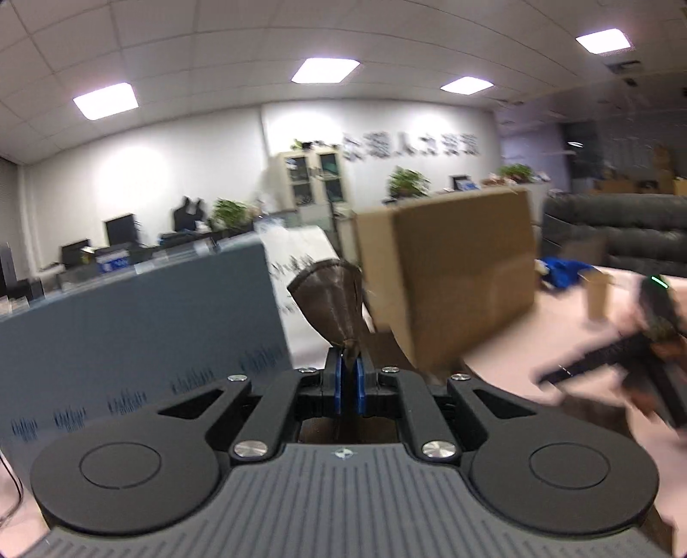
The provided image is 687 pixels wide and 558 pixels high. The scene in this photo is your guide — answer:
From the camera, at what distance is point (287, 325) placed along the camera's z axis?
0.623m

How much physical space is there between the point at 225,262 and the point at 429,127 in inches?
212.35

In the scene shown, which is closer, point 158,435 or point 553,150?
point 158,435

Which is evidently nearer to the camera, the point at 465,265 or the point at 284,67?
the point at 465,265

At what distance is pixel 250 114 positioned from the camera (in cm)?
374.1

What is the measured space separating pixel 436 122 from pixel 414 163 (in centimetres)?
103.7

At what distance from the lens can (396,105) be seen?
4606 millimetres

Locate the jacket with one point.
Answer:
(333, 301)

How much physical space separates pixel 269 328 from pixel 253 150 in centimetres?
398.6

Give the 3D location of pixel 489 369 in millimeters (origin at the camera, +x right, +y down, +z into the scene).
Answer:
(244, 155, 493)

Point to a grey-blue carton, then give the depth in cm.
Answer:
(142, 326), 29.3 cm

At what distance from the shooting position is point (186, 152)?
3427 millimetres

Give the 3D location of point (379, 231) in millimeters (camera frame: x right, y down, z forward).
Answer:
(53, -73, 499)

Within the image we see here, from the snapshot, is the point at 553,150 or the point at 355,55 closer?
the point at 355,55

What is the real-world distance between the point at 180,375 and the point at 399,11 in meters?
3.103

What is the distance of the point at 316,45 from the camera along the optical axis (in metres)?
2.556

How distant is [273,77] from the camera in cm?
310.5

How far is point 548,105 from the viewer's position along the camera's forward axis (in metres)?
4.498

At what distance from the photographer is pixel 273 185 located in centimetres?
389.7
